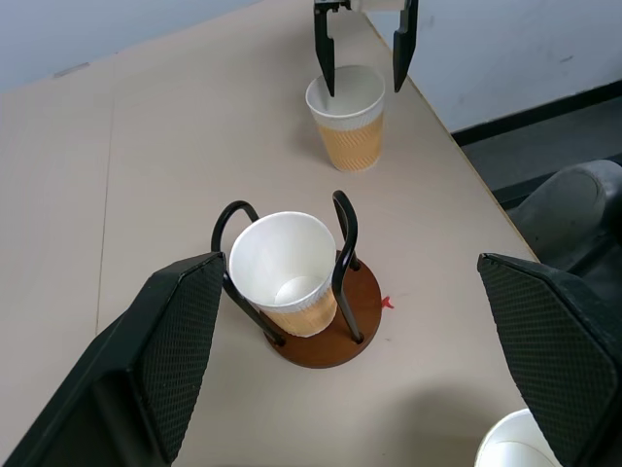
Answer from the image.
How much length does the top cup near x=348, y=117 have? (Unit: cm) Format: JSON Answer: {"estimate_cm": 9.8}
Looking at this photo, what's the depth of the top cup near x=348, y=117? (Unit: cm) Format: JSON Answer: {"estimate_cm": 32.4}
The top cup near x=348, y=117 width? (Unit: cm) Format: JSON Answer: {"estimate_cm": 6.1}
